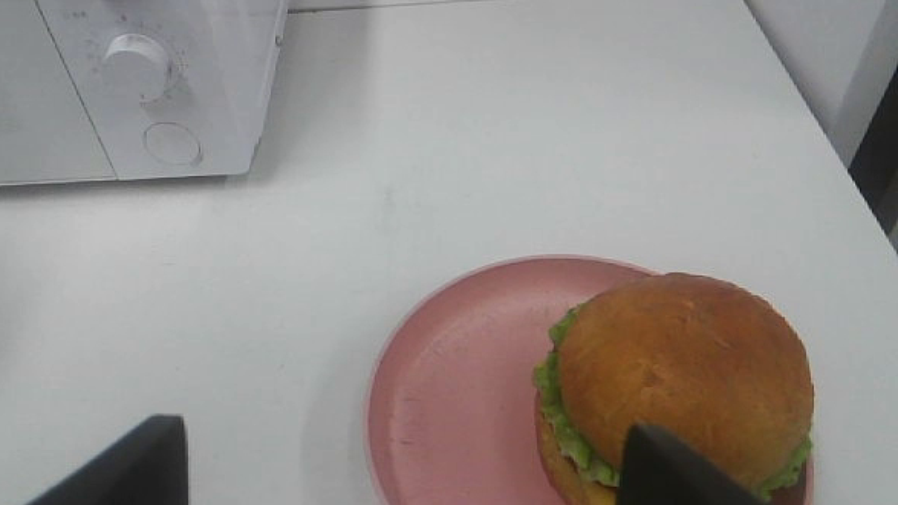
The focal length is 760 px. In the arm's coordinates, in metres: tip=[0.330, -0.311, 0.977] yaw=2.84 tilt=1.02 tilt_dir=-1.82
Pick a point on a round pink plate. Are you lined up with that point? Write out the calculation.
Round pink plate: at (485, 426)
Spot straight below the gripper: below the image
Error right in the image ≈ 0.027 m
Error up in the image ≈ 0.118 m
Image right, in the arm's axes = (cos(yaw), sin(yaw)) = (cos(2.84), sin(2.84)) = (-0.955, 0.297)
Image up, in the arm's axes = (-sin(yaw), cos(yaw)) = (-0.297, -0.955)
Move = error right × image right + error up × image up = 0.027 × (-0.955, 0.297) + 0.118 × (-0.297, -0.955) = (-0.061, -0.105) m
New position = tip + move = (0.330, -0.311) + (-0.061, -0.105) = (0.269, -0.416) m
Length of the move = √((-0.061)² + (-0.105)²) = 0.121 m
Lined up (within 0.02 m)? 0.121 ≥ 0.02, so no
